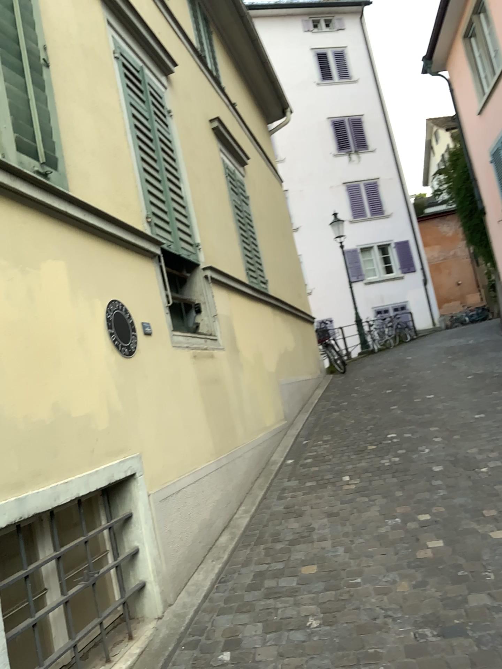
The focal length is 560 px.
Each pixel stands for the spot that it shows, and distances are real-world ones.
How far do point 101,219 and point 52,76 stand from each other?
82 centimetres

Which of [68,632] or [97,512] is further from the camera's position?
[97,512]

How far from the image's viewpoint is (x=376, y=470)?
456cm

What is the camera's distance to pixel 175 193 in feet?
16.4

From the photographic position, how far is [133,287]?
11.7 feet

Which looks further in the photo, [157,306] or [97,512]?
[157,306]

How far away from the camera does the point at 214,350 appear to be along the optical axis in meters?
4.68

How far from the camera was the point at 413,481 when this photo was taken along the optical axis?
4.16 metres

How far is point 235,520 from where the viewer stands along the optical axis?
4070mm

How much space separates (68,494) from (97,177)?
6.39 feet

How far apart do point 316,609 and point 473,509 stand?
132cm

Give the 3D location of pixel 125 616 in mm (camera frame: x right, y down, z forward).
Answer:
(-626, 1408, 2770)

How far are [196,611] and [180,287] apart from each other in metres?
2.57

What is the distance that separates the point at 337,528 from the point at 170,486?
1.12 metres

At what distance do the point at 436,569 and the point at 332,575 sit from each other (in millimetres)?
542

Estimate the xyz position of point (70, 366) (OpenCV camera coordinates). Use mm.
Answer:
(-862, 158, 2660)

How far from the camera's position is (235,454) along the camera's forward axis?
15.0ft

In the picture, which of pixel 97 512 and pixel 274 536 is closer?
pixel 97 512

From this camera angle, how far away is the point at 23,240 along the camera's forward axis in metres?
2.55

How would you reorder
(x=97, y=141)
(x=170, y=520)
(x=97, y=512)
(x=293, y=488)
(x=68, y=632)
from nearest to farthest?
(x=68, y=632) < (x=97, y=512) < (x=170, y=520) < (x=97, y=141) < (x=293, y=488)

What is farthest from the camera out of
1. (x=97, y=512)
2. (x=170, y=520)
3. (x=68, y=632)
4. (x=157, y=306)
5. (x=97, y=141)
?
(x=157, y=306)

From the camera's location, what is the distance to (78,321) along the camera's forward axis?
283 cm

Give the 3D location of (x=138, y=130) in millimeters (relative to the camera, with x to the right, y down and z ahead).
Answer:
(-880, -1569, 4344)
